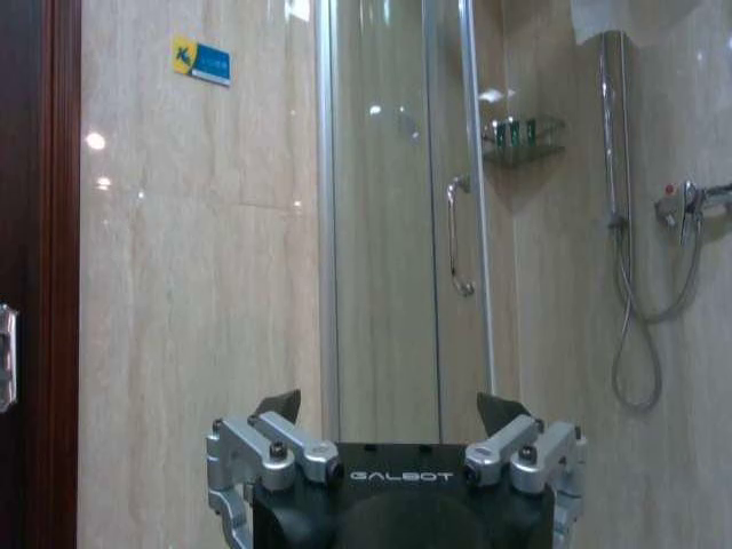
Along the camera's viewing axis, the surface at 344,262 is 96.7 centimetres out.
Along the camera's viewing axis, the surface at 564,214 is 132.9 centimetres out.
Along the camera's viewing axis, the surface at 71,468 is 67.5 centimetres out.
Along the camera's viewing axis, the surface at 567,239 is 131.4 centimetres out.
